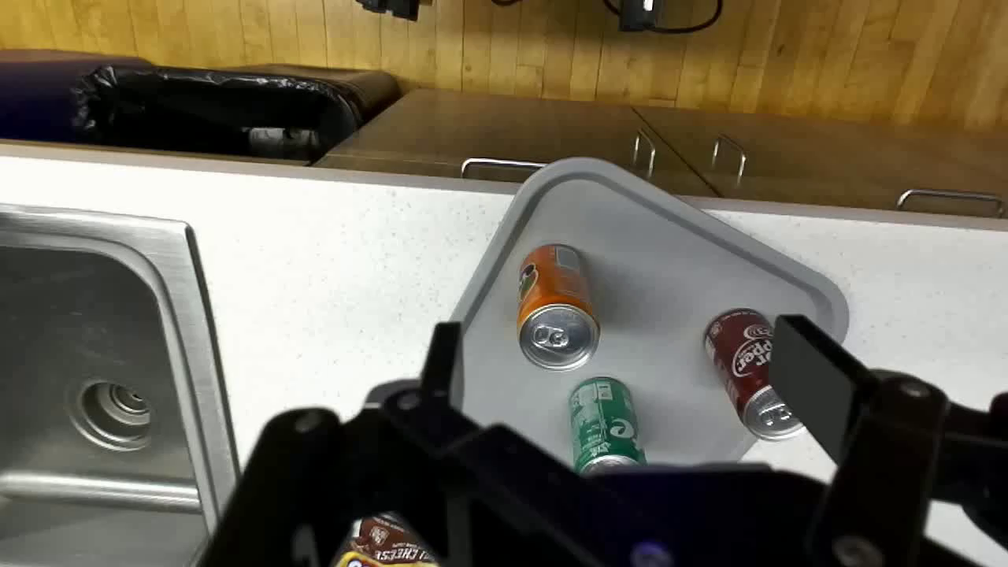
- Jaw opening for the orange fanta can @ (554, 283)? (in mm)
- I'd put it at 51 mm.
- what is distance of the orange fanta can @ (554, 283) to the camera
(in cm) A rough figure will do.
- Close to 40 cm.
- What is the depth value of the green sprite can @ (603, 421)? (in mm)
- Its depth is about 464 mm.
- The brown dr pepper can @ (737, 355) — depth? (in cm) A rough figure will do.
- The camera is 44 cm from the brown dr pepper can @ (737, 355).
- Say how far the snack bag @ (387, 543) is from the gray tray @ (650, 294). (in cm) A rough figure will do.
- I get 37 cm.
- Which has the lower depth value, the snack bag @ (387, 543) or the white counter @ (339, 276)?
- The white counter is nearer the lens.
